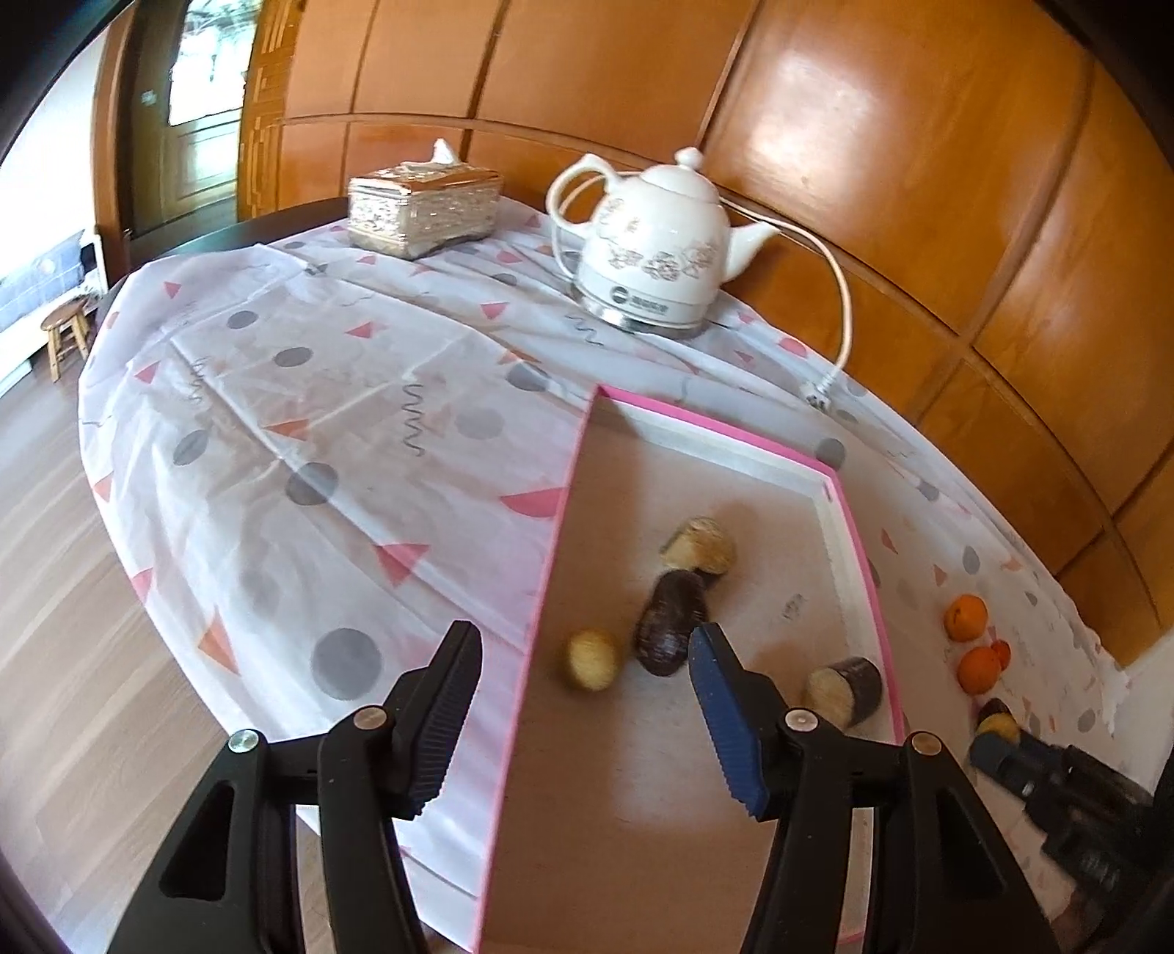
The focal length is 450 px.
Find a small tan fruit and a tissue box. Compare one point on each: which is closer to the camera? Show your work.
Small tan fruit: pixel (591, 659), depth ≈ 16.5 cm
Tissue box: pixel (423, 210), depth ≈ 39.4 cm
Compare the depths: 16.5 < 39.4
Answer: small tan fruit
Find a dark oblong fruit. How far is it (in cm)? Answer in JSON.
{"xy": [670, 622], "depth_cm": 16.9}
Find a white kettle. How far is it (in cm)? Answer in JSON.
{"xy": [654, 250], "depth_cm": 36.0}
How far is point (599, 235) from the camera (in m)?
0.379
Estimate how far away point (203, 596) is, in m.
0.160
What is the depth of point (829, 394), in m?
0.465
